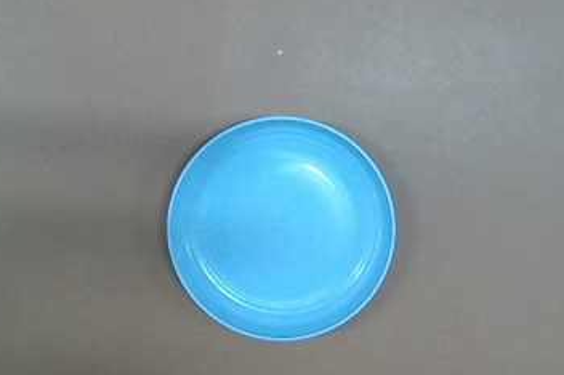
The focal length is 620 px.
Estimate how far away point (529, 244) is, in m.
0.564
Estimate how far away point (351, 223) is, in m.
0.552
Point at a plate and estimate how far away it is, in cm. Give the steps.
Location: (282, 210)
Edge pixels: (167, 229), (394, 229)
Size in pixels = 394 - 167 = 227 px
True size ≈ 19.9 cm
Distance from the camera = focal length × true size / size in pixels = 620 × 19.9 / 227 = 54.4 cm
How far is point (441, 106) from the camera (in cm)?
54.9
